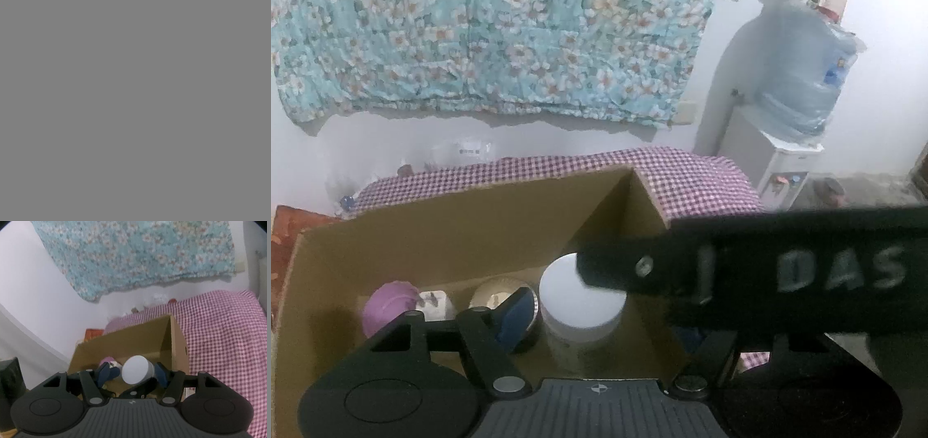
depth of the pink checked cloth at (225, 337) Answer: 217 mm
What's the distance from my viewpoint to the jar at (136, 369)? Answer: 184 mm
Work out which of the spot at (66, 333) and the spot at (58, 367) is closer to the camera. Answer: The spot at (66, 333)
Depth to the spot at (61, 287), please. Answer: 844 mm
Could you work out the distance between the pink checked cloth at (225, 337) and the spot at (66, 333)? Answer: 941 mm
What's the distance to the spot at (192, 311) from the camera position? Answer: 314 mm
